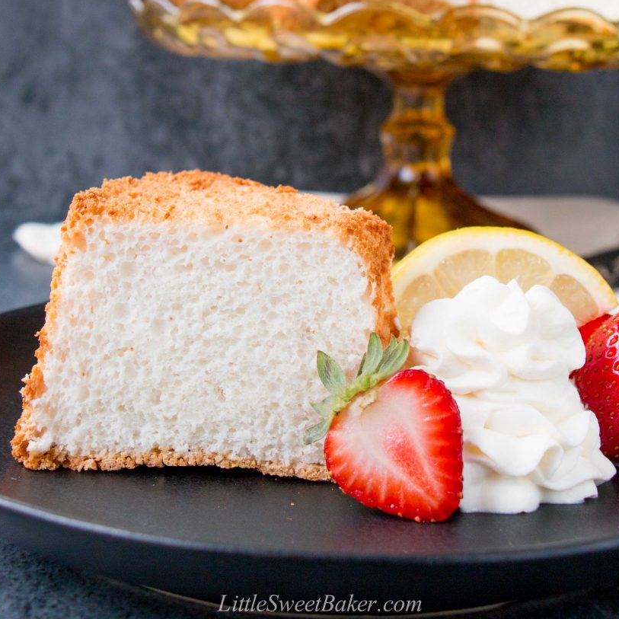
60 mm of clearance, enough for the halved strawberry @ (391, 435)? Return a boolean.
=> true
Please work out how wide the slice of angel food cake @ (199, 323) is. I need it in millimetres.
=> 78 mm
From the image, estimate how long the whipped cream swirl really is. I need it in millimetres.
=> 54 mm
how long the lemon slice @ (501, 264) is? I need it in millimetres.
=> 54 mm
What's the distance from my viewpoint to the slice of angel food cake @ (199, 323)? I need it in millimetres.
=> 389 mm
